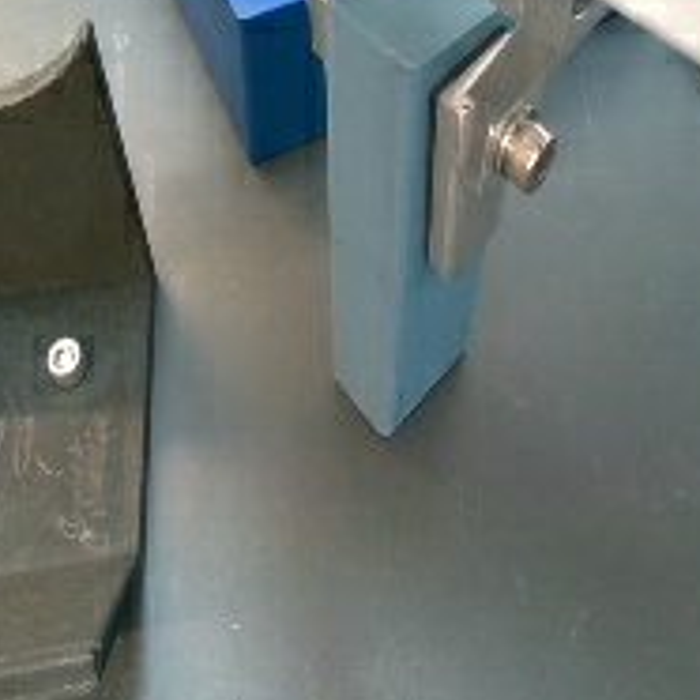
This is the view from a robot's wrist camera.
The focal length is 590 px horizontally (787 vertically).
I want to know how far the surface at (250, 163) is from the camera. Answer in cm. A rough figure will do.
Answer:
23 centimeters
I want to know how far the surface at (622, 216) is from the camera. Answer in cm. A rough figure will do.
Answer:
23 centimeters
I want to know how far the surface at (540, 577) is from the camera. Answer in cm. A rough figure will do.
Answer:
17 centimeters
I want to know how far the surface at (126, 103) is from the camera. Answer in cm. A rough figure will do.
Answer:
24 centimeters
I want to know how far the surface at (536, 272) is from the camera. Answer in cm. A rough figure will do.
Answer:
21 centimeters
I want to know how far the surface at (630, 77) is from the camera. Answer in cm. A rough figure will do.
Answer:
27 centimeters
